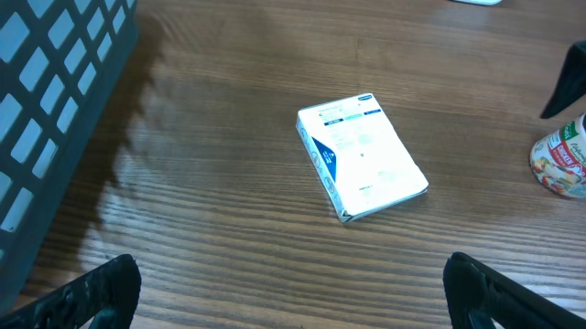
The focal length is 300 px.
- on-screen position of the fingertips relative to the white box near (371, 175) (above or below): below
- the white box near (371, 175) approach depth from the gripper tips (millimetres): 150
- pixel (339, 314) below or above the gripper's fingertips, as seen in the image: below
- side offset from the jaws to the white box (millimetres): 65 right
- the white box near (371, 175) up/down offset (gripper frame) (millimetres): 45 down
